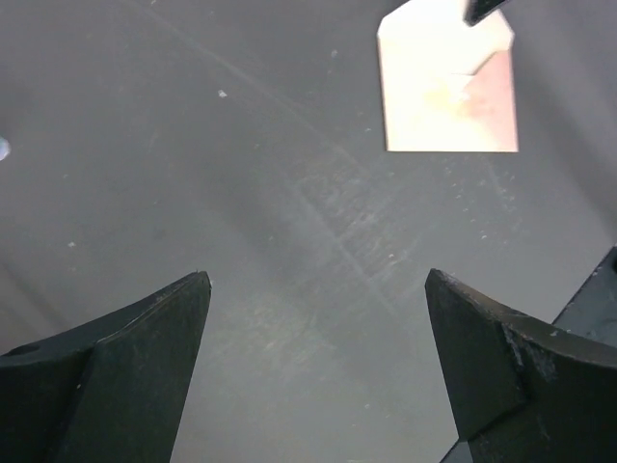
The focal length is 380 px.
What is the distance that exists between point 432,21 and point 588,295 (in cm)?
35.4

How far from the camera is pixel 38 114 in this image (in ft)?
0.909

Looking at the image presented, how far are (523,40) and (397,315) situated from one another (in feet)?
1.100

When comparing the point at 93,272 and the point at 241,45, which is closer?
the point at 93,272

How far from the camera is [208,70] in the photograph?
315 millimetres

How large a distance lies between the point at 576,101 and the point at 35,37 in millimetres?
540

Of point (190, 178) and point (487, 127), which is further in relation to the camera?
point (487, 127)

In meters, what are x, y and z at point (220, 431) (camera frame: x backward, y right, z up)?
(-0.311, -0.077, -0.166)

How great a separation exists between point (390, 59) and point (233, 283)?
0.259 metres

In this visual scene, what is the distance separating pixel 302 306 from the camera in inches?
13.17

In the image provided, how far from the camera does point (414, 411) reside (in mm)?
365

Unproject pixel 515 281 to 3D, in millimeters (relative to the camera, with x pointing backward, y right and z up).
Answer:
(-405, 218, -53)

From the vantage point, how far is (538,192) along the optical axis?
1.369 feet

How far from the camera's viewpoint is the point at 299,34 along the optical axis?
1.112 ft

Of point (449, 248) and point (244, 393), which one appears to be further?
point (449, 248)

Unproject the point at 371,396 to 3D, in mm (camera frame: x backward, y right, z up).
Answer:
(-352, 55, -155)

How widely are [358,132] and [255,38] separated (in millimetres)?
123

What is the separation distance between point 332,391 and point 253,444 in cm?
8.1

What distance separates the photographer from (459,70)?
0.386 meters

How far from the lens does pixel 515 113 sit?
41.0 centimetres

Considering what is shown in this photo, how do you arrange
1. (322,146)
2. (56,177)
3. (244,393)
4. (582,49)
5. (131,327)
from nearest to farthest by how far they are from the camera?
(131,327) < (56,177) < (244,393) < (322,146) < (582,49)

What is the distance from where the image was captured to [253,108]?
32.5 cm

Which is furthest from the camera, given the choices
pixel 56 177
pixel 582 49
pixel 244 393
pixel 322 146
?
pixel 582 49
